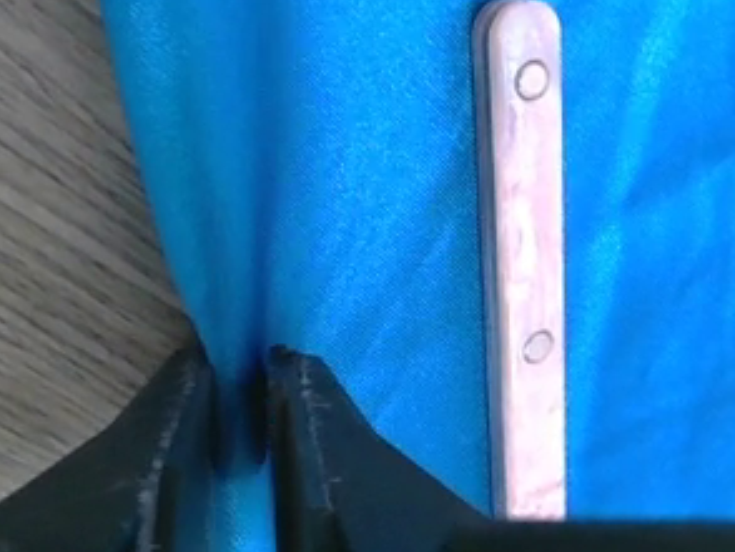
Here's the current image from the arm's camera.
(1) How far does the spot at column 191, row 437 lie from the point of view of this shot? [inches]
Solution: 4.1
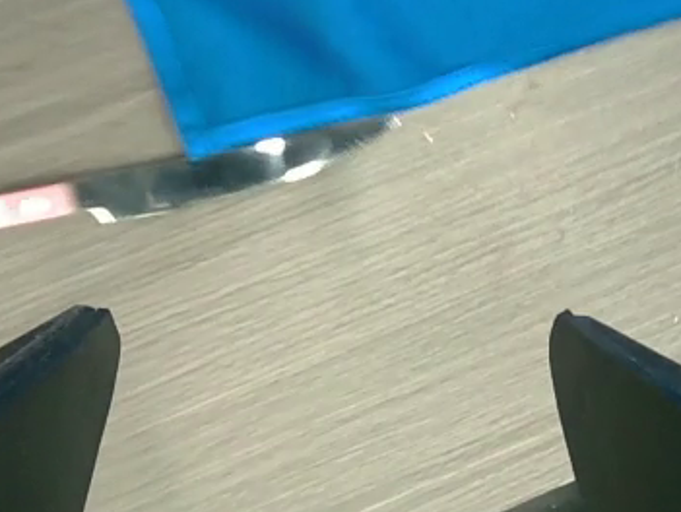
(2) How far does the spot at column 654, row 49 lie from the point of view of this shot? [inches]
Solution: 11.7
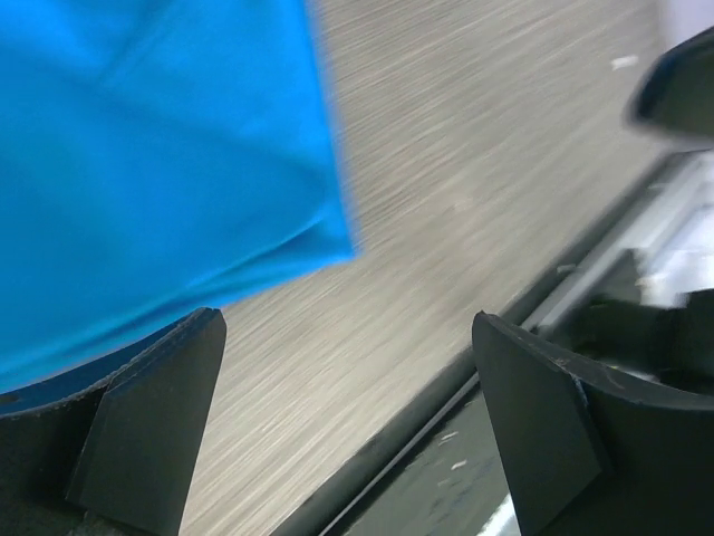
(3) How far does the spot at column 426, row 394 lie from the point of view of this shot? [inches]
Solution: 12.1
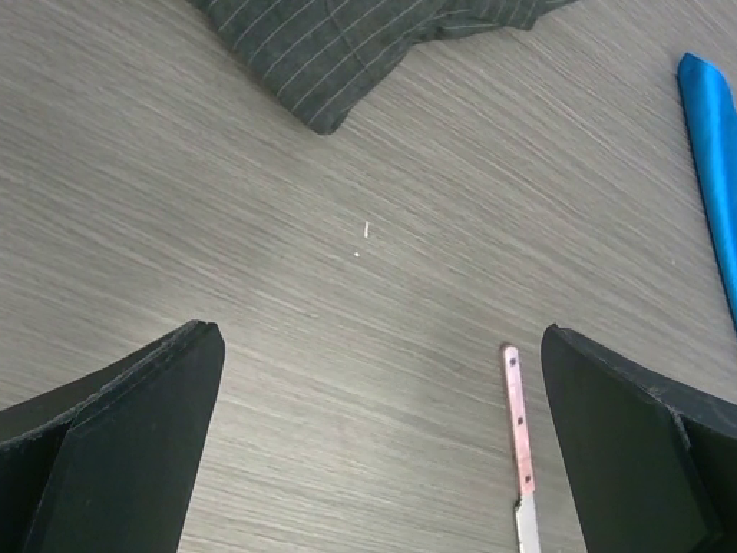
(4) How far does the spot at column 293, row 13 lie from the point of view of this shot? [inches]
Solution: 12.0
